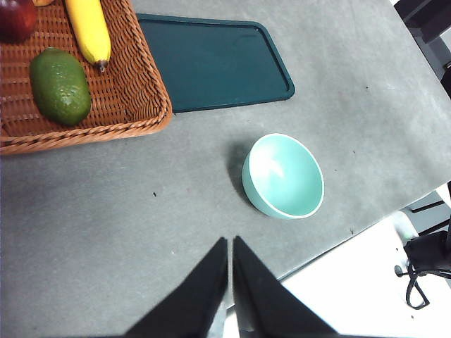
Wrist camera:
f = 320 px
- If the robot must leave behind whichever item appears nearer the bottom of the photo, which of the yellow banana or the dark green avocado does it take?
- The yellow banana
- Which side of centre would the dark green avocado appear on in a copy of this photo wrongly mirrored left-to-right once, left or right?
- Right
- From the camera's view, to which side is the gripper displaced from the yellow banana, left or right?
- Right
